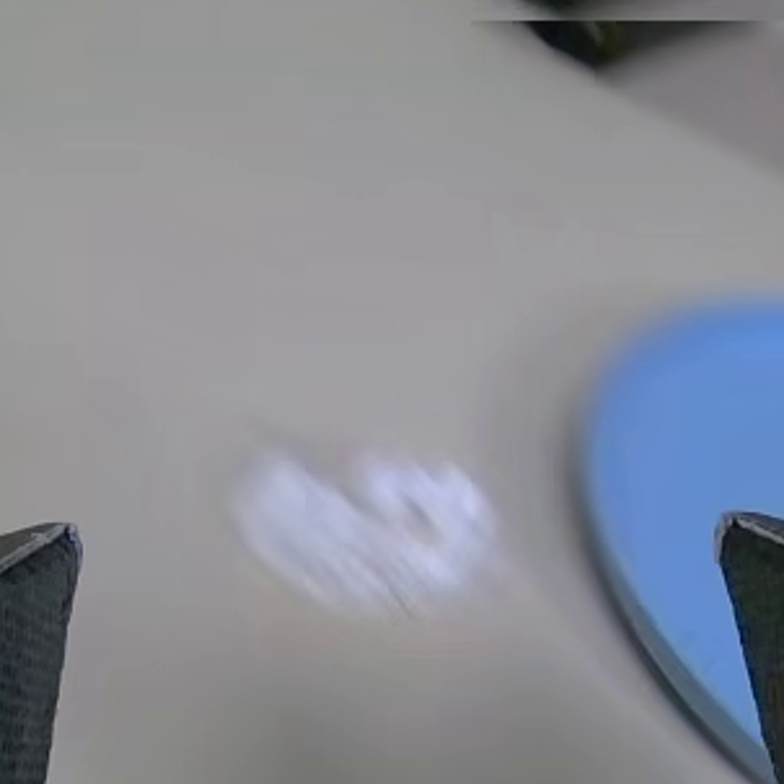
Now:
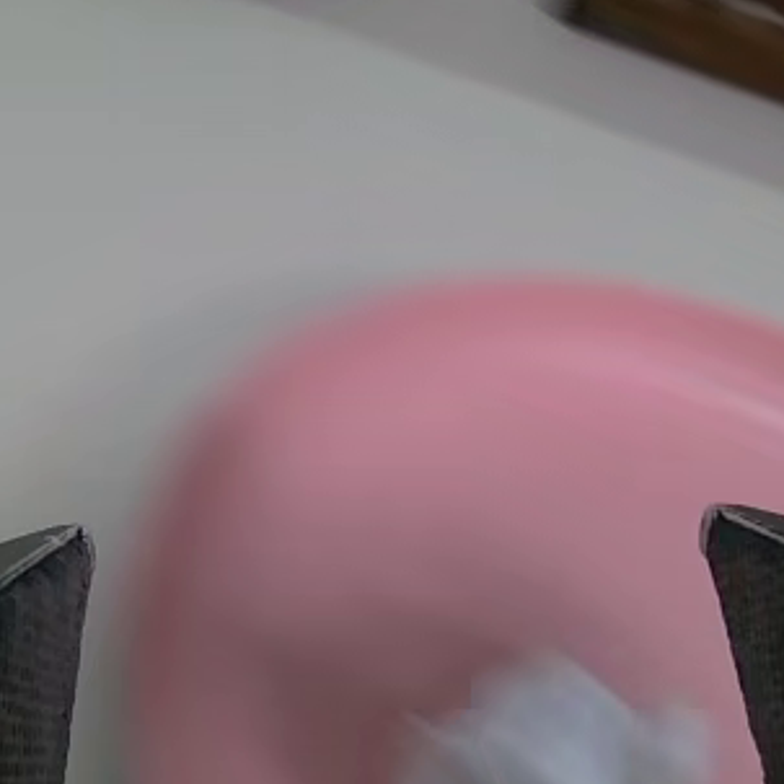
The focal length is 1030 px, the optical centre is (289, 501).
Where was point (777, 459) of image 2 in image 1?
out of view
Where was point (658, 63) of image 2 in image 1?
out of view
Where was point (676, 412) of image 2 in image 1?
out of view
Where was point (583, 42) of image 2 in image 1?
out of view
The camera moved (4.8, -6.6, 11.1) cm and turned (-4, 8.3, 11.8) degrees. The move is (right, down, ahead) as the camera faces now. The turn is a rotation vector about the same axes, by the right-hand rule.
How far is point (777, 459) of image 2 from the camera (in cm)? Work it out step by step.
Match in image 1: out of view, so can't triangulate
Depth by eye ≈ 22.2 cm
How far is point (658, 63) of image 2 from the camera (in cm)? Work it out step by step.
Match in image 1: out of view, so can't triangulate
Depth by eye ≈ 39.7 cm
